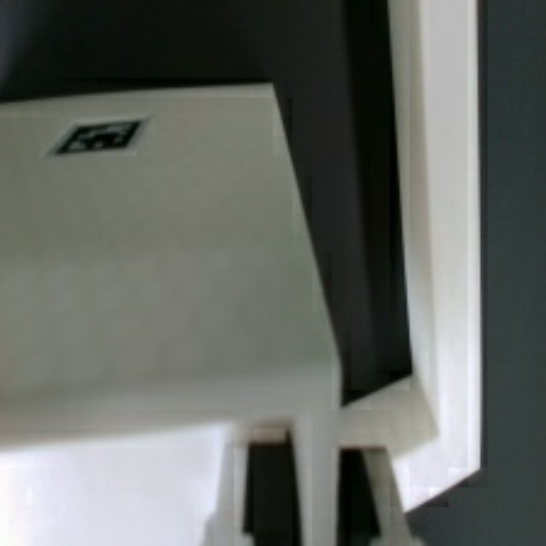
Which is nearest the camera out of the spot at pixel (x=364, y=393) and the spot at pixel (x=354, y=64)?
spot at pixel (x=354, y=64)
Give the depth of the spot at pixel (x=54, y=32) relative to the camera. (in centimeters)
15.1
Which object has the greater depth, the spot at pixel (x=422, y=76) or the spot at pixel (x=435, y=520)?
spot at pixel (x=435, y=520)
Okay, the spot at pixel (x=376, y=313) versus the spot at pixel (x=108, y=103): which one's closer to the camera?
spot at pixel (x=108, y=103)
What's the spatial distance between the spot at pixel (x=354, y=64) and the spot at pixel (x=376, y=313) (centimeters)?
7.1
